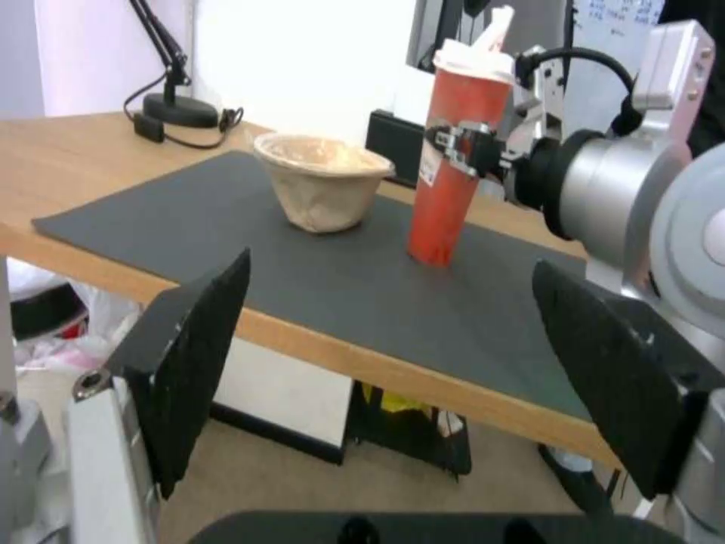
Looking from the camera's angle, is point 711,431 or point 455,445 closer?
point 711,431

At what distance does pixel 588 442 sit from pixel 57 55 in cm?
123.8

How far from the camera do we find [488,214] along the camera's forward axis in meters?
0.72

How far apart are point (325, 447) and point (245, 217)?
93.9 cm

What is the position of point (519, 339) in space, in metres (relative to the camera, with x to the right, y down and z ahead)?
(0.154, 0.048, 0.359)

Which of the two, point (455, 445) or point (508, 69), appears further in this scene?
point (455, 445)

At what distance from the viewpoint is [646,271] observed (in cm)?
25.9

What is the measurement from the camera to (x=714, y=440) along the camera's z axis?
0.233 feet

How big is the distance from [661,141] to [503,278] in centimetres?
23.7

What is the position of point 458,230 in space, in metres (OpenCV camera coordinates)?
(0.116, -0.040, 0.443)

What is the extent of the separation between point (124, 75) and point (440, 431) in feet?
4.30

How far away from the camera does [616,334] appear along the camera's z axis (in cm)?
9.2

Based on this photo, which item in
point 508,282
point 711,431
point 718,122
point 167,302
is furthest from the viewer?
point 718,122

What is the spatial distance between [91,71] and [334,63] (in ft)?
2.03

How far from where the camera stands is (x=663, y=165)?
0.795 ft

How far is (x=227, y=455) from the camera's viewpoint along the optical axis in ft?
3.87

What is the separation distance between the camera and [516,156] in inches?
13.25

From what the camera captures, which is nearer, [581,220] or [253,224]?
[581,220]

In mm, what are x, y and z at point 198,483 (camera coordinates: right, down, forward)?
(-488, 467, 1087)

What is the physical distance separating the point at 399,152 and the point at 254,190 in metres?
0.33

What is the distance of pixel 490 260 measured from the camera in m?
0.52

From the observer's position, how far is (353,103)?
87.8 centimetres

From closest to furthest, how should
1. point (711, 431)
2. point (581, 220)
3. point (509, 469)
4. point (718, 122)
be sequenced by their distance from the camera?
point (711, 431)
point (581, 220)
point (718, 122)
point (509, 469)
